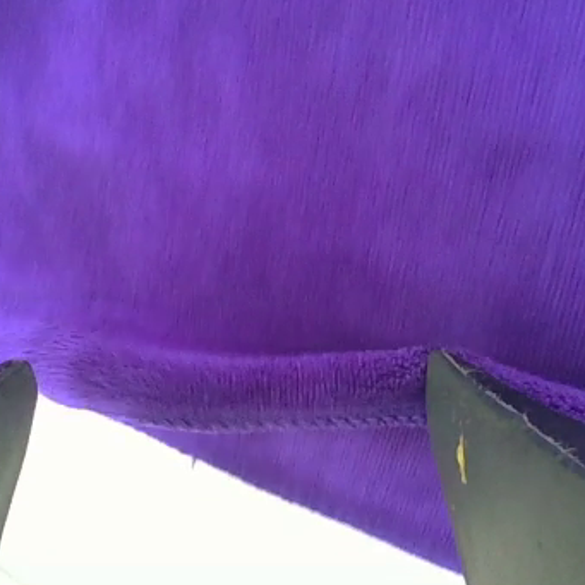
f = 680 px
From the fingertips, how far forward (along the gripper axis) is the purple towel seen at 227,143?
1.6 inches
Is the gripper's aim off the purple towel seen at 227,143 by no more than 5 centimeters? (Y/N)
Y
